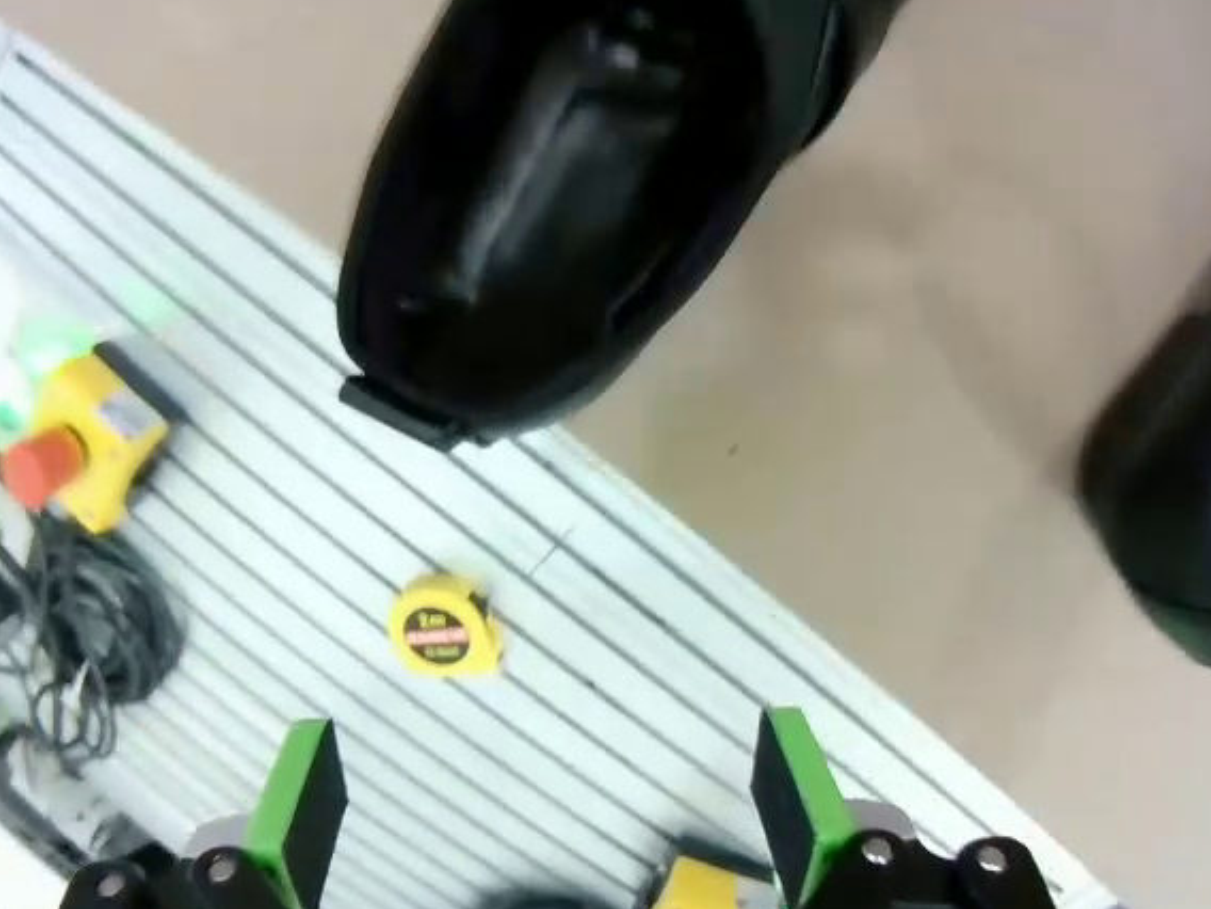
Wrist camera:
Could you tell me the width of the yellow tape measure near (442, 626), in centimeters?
6.2 centimeters.
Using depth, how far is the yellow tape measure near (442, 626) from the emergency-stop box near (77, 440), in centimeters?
23.6 centimeters.
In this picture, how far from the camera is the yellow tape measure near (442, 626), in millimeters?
424 millimeters.
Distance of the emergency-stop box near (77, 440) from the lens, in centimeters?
38.3 centimeters.
